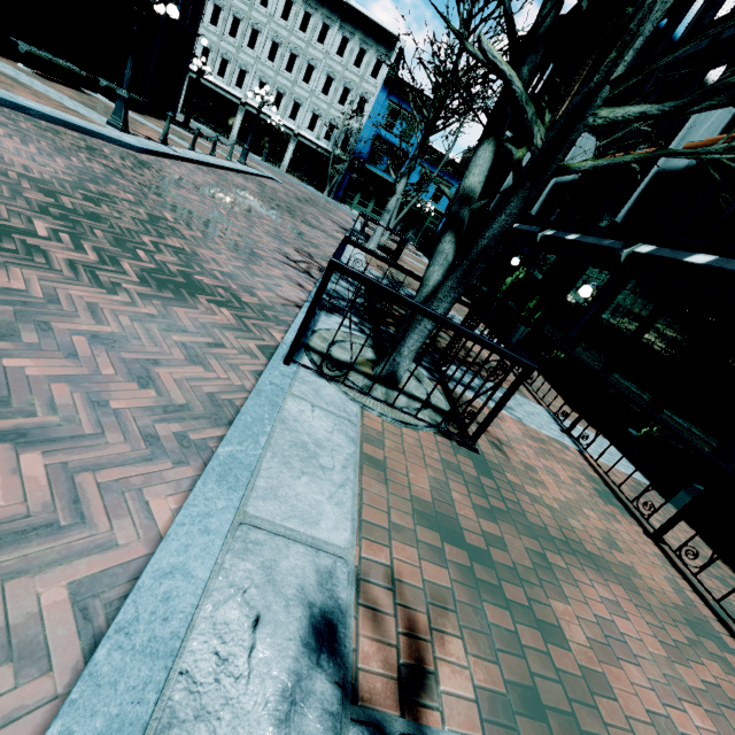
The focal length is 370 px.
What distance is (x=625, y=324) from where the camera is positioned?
28.3ft

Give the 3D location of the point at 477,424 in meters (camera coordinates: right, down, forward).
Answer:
(1.32, 0.68, 4.41)

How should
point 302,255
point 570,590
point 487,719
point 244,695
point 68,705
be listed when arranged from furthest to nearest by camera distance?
1. point 302,255
2. point 570,590
3. point 487,719
4. point 244,695
5. point 68,705

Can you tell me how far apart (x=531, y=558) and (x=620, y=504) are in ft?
8.55

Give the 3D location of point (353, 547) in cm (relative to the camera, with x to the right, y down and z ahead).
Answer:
(-8, 97, 198)

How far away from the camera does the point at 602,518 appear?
3904mm

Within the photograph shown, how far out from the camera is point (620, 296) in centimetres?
914

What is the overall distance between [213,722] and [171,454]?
129cm

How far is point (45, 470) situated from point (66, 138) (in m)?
8.10

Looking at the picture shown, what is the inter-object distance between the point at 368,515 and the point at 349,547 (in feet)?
1.04

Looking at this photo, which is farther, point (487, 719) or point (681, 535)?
point (681, 535)

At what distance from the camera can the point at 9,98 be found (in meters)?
6.65

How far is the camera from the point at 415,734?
139cm

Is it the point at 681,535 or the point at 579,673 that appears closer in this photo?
the point at 579,673

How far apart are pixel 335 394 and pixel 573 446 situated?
4.12 m

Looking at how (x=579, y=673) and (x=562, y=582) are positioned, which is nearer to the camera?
(x=579, y=673)

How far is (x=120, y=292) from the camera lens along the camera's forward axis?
10.7 feet

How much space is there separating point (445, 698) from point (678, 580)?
336 centimetres

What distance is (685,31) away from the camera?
1126 cm

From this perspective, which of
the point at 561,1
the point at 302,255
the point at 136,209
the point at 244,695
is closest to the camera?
the point at 244,695

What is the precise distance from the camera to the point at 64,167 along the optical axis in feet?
17.7

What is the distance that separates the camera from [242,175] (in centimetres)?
1609

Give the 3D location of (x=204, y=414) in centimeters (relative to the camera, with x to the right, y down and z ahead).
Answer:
(-110, 32, 250)
